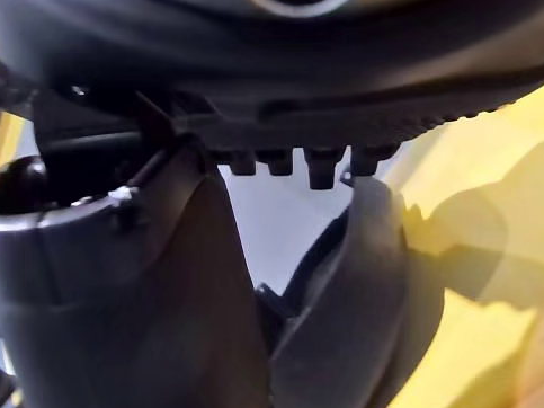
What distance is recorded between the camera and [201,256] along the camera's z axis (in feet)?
0.215

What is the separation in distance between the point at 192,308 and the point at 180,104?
0.039 m

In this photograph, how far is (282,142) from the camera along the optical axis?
0.248 feet

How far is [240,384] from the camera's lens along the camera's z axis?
0.076m

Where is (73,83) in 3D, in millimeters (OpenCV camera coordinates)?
(-35, -21, 60)

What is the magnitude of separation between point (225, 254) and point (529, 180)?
15.0 cm

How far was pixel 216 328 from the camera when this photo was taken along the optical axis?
70 millimetres

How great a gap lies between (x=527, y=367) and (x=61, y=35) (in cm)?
15.7

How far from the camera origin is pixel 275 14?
0.052 m

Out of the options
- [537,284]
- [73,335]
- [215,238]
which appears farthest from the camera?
[537,284]

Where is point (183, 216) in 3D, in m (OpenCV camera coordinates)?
(-0.016, 0.002, 0.062)

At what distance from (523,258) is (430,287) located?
40mm

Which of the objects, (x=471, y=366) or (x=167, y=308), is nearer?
(x=167, y=308)

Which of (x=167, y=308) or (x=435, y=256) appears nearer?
(x=167, y=308)

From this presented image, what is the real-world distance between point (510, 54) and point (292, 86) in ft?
0.123

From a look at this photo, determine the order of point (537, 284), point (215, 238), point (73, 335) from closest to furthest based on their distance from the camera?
point (73, 335)
point (215, 238)
point (537, 284)

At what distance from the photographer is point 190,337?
2.52 inches

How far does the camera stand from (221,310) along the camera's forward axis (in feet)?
0.233

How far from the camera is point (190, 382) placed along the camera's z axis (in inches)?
2.53

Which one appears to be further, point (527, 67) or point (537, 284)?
point (537, 284)

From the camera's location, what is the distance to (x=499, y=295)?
135mm

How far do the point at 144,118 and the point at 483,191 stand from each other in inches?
6.75

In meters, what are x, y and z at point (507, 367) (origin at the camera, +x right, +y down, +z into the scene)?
(0.081, 0.057, 0.119)
